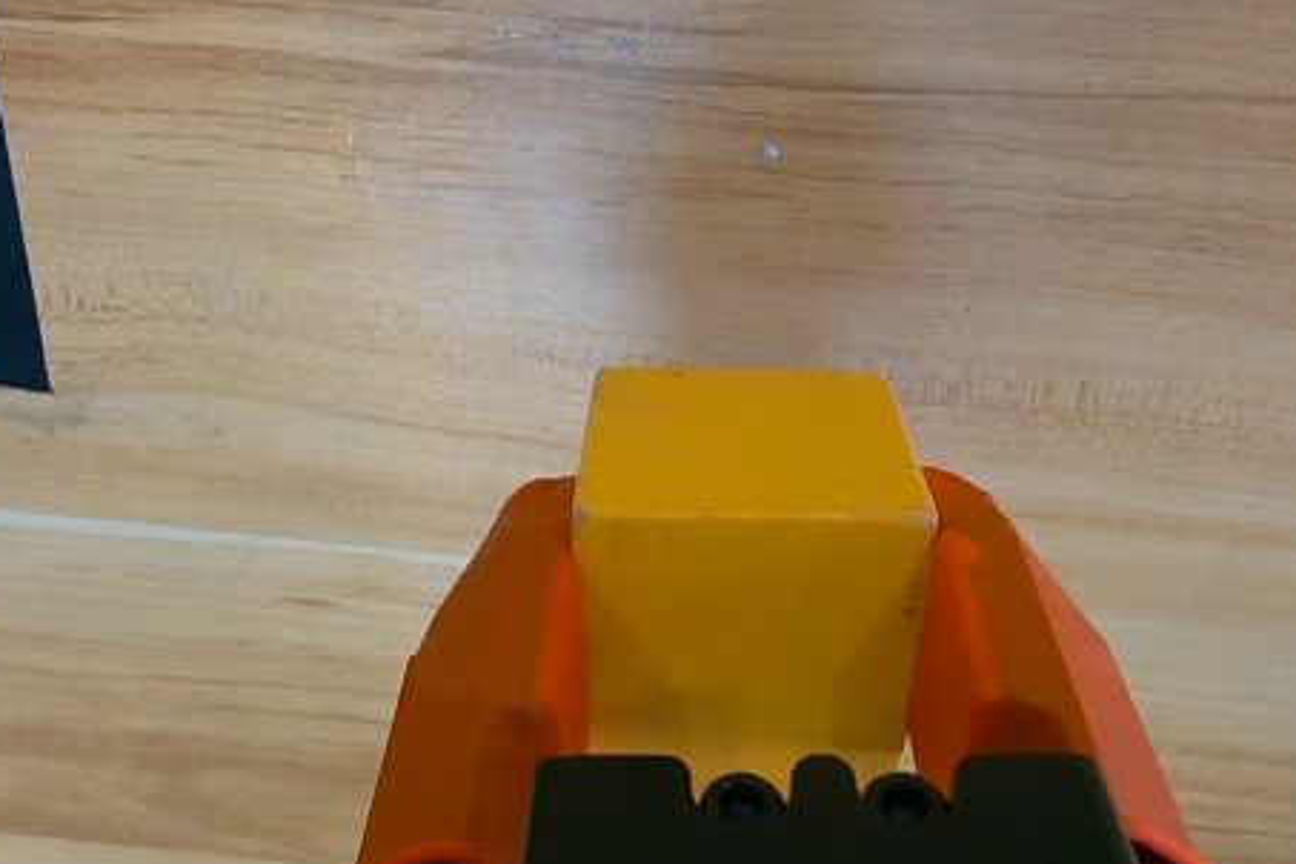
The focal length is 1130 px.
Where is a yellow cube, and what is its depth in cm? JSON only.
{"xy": [756, 519], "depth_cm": 12.1}
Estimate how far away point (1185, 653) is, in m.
0.228
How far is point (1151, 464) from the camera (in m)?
0.209
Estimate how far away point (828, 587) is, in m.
0.126
